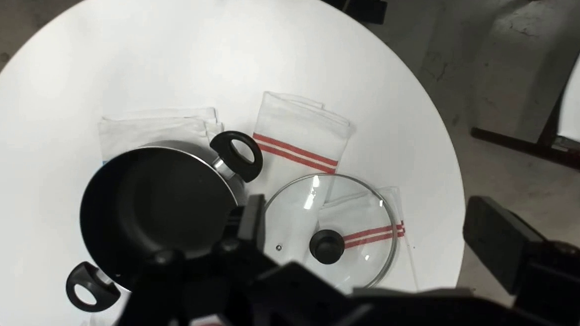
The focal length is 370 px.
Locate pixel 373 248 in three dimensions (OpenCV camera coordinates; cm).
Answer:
(15.2, 15.6, 66.1)

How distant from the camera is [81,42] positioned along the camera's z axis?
2.007 ft

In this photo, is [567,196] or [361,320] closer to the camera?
[361,320]

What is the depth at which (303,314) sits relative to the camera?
0.267 feet

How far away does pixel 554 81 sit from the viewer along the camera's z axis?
1335 mm

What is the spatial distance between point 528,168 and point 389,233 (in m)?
1.06

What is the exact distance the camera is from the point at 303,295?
0.09 metres

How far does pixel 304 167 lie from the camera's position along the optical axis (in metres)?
0.64

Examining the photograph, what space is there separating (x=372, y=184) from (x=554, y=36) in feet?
3.79

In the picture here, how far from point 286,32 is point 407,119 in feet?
0.81

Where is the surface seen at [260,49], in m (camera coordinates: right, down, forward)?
(-0.048, -0.186, 0.604)

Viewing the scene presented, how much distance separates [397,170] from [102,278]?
21.51 inches

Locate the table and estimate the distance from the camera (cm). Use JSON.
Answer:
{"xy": [214, 61], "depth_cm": 61.0}

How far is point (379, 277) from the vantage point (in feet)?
2.19

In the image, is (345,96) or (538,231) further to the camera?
(538,231)

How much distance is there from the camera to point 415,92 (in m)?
0.60

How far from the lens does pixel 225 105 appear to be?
0.62m

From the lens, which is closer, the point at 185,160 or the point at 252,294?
the point at 252,294
